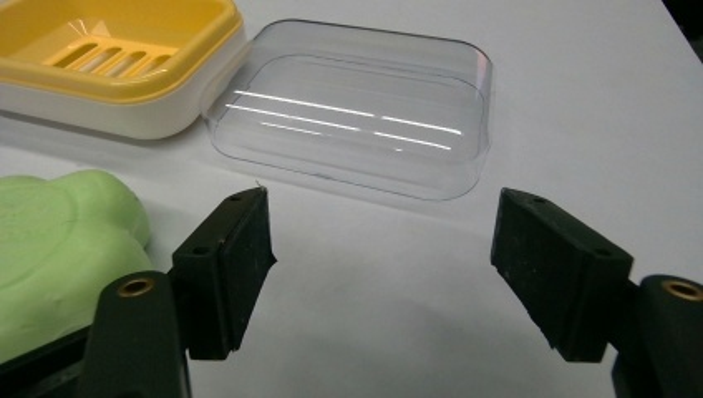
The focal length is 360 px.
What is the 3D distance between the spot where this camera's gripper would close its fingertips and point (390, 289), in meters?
0.030

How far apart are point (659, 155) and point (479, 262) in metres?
0.113

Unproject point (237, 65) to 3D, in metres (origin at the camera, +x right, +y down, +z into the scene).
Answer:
(-0.060, -0.071, 0.191)

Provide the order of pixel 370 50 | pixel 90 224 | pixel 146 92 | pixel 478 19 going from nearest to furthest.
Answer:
pixel 90 224 → pixel 146 92 → pixel 370 50 → pixel 478 19

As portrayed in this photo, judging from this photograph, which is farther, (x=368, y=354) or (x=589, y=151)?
(x=589, y=151)

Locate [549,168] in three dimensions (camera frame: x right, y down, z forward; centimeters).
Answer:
(9.1, -1.4, 16.4)

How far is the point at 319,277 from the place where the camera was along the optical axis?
0.130m

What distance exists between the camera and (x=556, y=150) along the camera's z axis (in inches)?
6.74

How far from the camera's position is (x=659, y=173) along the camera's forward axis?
0.531 feet

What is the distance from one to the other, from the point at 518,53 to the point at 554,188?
0.113 meters

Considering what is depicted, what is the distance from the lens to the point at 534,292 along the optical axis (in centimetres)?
8.2

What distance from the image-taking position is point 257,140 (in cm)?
17.6

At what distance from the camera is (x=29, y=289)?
0.092 metres

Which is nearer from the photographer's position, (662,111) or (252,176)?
(252,176)

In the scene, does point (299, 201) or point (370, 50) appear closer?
point (299, 201)

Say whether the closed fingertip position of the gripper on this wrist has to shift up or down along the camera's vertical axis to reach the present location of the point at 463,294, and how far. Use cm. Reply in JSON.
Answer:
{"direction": "down", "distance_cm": 2.7}

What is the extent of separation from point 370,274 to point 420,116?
91 mm

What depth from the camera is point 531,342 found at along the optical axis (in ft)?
0.380

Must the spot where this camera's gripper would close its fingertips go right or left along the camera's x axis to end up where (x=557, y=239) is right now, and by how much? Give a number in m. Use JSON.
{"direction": "right", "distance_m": 0.034}

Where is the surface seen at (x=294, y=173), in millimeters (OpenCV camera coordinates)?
(-25, -11, 163)

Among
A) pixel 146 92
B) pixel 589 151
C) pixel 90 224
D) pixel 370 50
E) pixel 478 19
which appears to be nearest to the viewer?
pixel 90 224

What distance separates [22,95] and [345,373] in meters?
0.187

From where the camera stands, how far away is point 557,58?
8.75 inches

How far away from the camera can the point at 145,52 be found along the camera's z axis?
214 mm

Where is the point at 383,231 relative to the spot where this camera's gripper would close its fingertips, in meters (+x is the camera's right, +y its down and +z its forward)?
(0.004, 0.006, 0.031)

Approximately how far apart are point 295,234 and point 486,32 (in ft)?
0.651

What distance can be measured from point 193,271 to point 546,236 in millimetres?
72
